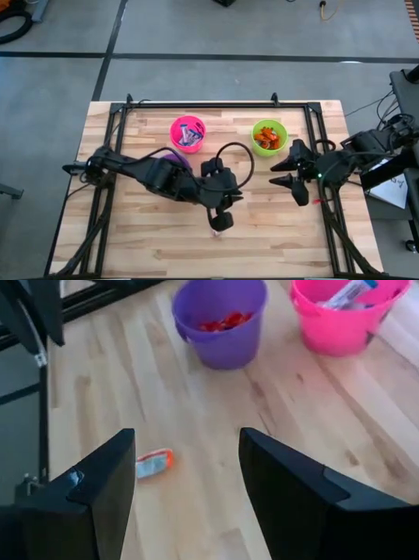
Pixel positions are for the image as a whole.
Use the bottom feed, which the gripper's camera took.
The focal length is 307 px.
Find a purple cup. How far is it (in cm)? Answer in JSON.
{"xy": [222, 317], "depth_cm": 56.0}
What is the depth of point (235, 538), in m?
0.393
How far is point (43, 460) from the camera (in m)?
0.544
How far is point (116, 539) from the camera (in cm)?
7.7
